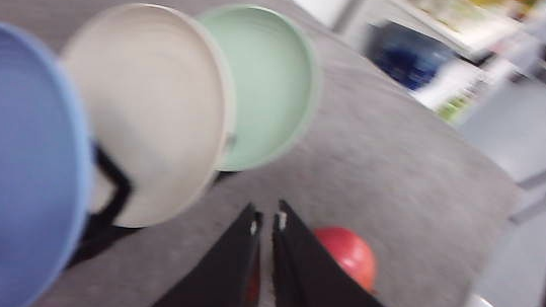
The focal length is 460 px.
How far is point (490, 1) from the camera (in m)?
1.646
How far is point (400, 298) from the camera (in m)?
0.538
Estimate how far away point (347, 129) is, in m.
0.781
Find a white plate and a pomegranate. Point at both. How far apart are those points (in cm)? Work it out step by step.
White plate: at (147, 109), depth: about 45.0 cm
Pomegranate: at (346, 254), depth: about 45.7 cm
Offset across the image: about 24.3 cm
Depth offset = 45.7 - 45.0 = 0.7 cm
Total distance = sqrt(offset across the image^2 + depth offset^2) = sqrt(24.3^2 + 0.7^2) = 24.3 cm
